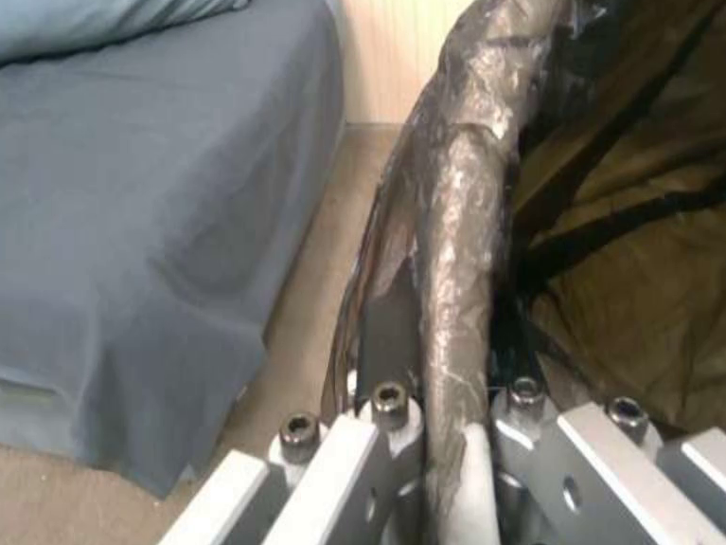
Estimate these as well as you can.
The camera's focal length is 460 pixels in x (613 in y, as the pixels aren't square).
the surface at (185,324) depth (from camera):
489 millimetres
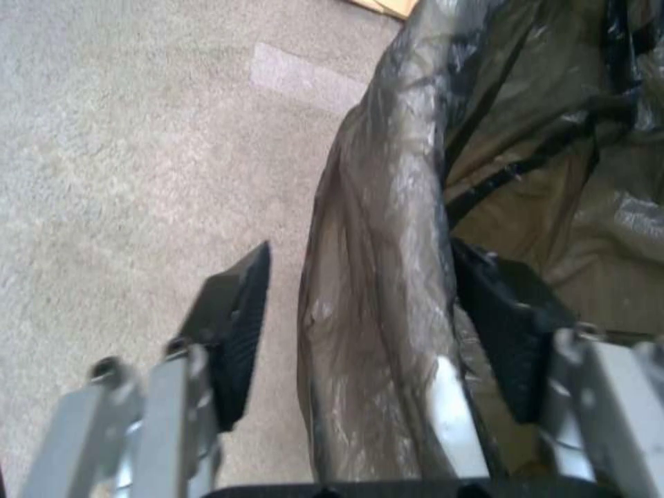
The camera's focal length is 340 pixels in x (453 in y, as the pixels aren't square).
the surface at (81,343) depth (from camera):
264 millimetres
